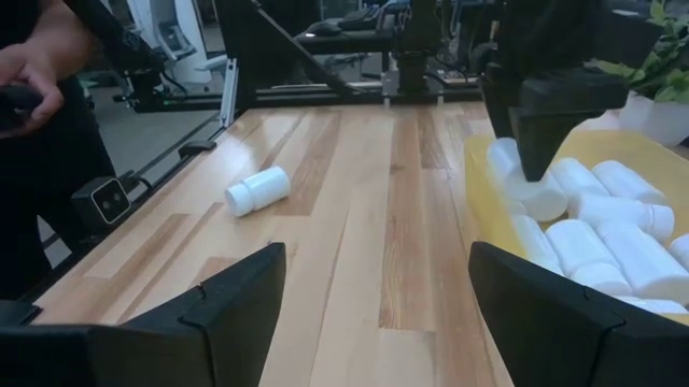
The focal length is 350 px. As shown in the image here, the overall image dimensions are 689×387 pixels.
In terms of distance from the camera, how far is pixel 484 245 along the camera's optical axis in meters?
0.100

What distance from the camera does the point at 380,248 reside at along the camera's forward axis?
0.346 meters

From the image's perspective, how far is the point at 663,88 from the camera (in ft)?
1.428

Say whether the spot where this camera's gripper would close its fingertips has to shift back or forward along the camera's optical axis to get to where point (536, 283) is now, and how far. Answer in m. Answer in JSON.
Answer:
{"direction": "back", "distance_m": 0.035}

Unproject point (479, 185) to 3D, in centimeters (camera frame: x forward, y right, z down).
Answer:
(34.4, 13.2, -1.0)

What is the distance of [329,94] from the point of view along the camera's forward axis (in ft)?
2.472

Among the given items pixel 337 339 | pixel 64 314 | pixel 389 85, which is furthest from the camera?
pixel 389 85

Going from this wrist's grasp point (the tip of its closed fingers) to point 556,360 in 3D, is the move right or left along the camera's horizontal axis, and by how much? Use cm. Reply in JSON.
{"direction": "right", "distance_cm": 3.1}

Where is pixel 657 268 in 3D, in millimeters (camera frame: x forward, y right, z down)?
(256, 231, 54)

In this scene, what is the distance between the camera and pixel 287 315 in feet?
0.936

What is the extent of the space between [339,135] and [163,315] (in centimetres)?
55.1

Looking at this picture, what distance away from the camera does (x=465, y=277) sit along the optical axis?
0.307m

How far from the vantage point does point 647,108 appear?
0.464 m

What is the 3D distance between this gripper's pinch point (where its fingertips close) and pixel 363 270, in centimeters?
22.0

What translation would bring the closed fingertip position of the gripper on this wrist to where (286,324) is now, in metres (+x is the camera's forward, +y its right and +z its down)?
(0.169, -0.058, 0.084)

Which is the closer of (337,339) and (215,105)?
(337,339)

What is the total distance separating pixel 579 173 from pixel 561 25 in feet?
0.573

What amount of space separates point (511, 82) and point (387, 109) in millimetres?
383

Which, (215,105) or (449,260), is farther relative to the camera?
(215,105)

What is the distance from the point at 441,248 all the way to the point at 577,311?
284mm

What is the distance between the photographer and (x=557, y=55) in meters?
0.264

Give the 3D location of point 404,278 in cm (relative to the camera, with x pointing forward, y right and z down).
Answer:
(31.1, 5.2, 7.4)

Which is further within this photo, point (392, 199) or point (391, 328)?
point (392, 199)

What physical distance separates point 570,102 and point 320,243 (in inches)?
9.66

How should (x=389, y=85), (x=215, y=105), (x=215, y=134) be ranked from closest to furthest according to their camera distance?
(x=215, y=134)
(x=389, y=85)
(x=215, y=105)

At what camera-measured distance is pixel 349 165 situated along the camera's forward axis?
0.506 m

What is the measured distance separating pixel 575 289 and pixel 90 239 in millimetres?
463
